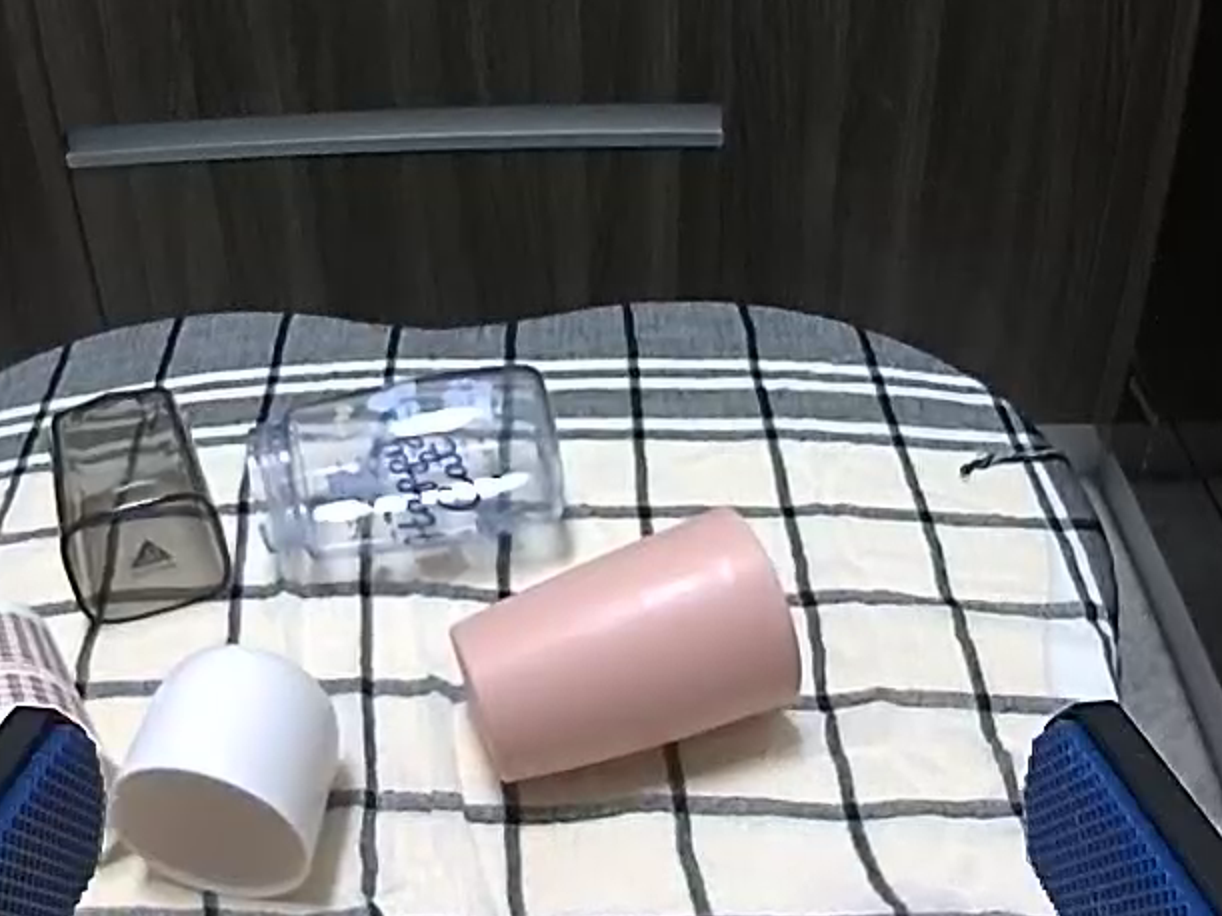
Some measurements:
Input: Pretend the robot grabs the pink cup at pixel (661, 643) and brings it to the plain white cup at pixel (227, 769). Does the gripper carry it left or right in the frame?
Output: Left
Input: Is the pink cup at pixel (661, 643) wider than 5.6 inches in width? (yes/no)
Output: No
